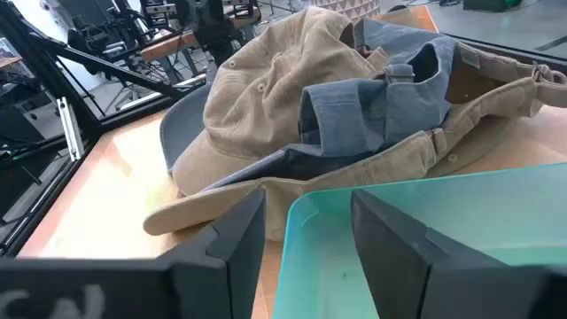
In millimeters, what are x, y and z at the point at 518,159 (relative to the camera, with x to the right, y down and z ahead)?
(226, 1, 275)

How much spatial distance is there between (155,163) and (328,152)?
377 millimetres

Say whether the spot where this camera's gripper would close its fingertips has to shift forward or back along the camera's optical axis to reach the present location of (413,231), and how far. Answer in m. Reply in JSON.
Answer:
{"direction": "back", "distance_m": 0.037}

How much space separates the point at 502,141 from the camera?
11.84 inches

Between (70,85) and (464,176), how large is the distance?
0.786 meters

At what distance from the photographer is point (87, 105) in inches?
27.13

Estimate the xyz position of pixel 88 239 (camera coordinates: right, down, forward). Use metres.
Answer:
(-0.250, 0.104, 0.366)

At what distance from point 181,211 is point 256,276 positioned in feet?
0.587

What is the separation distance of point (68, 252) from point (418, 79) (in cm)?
44.5

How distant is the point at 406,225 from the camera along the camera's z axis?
0.076 m

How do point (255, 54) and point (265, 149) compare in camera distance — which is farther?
point (255, 54)

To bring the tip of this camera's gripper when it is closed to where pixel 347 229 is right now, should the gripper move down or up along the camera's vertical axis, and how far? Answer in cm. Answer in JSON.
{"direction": "down", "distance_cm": 3.7}

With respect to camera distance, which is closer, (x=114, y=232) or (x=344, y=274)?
(x=344, y=274)

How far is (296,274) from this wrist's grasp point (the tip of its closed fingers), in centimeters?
9.9

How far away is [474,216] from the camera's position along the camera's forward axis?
0.194 meters

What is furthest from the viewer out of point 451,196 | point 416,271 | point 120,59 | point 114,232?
point 120,59

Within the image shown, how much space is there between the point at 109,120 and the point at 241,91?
591 millimetres

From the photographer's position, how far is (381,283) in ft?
0.274

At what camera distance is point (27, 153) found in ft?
2.359

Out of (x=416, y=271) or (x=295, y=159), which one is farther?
(x=295, y=159)

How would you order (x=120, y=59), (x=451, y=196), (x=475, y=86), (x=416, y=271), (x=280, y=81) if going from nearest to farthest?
1. (x=416, y=271)
2. (x=451, y=196)
3. (x=280, y=81)
4. (x=475, y=86)
5. (x=120, y=59)

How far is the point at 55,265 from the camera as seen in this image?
1.43 inches

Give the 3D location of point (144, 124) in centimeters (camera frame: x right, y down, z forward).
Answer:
(-32.5, -8.0, 67.4)

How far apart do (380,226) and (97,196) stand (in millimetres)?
497

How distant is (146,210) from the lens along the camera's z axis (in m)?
0.377

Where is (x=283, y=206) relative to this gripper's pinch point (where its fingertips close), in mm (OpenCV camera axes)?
(-11, 20, 120)

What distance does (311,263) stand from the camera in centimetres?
22.2
